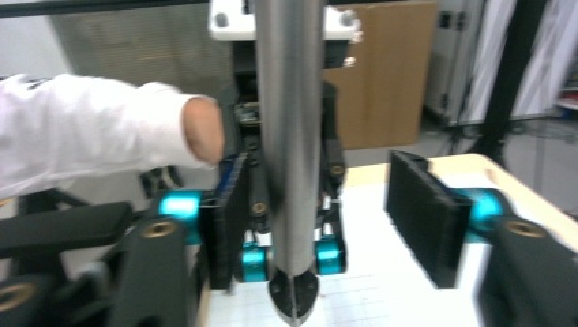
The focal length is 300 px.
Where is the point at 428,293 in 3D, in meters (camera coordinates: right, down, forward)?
(0.176, 0.165, 0.371)

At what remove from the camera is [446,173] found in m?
0.608

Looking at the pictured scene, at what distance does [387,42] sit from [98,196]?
6.063ft

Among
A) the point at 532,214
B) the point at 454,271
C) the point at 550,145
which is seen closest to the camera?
the point at 454,271

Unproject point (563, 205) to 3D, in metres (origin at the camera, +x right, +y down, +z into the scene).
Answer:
(1.346, 0.207, 1.444)

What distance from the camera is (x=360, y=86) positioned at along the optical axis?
1.825 meters

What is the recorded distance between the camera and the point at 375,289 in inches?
15.04

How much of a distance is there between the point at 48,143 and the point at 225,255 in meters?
0.307

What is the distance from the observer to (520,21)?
1.067 m

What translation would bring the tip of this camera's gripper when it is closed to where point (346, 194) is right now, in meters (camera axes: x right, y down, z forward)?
(0.100, 0.053, 0.448)

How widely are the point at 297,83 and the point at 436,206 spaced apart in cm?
5.3

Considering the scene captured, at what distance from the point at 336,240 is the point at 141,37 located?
99.99 inches

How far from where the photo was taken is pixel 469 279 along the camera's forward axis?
0.383 metres

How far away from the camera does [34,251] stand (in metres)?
0.398

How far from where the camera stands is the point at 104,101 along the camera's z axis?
0.290 m

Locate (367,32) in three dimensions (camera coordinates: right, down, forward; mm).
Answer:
(442, -742, 1671)

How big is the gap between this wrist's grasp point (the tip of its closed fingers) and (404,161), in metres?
0.036

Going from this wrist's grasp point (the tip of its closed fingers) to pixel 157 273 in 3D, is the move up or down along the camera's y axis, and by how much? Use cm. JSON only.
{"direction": "down", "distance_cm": 1.7}

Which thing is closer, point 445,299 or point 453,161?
point 445,299

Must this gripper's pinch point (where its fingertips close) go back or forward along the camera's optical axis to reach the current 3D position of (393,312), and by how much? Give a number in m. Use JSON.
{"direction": "forward", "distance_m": 0.240}

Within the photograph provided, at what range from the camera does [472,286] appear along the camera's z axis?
0.373 meters

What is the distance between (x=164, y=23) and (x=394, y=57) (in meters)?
1.662

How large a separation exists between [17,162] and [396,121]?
6.355 ft

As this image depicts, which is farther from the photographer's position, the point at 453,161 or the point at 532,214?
the point at 453,161

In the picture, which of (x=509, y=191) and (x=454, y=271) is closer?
(x=454, y=271)

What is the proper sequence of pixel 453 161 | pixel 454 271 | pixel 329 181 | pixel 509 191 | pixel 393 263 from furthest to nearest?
pixel 453 161 > pixel 509 191 > pixel 393 263 > pixel 329 181 > pixel 454 271

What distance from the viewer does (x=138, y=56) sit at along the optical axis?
2281 mm
